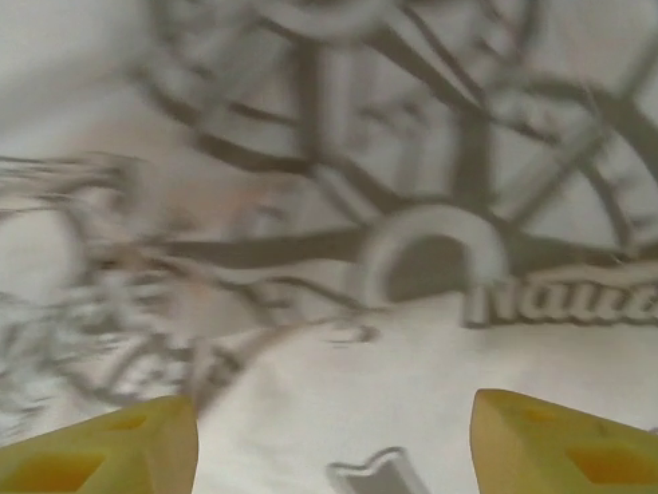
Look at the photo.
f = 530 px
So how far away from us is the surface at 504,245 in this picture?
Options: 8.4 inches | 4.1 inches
4.1 inches
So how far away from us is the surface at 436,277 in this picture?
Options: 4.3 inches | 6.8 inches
4.3 inches
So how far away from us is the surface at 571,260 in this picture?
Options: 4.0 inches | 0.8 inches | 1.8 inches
4.0 inches
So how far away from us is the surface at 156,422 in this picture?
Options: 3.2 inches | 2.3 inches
3.2 inches
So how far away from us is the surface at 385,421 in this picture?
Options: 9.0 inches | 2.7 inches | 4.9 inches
4.9 inches
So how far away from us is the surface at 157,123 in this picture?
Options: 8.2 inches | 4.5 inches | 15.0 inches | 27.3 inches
4.5 inches
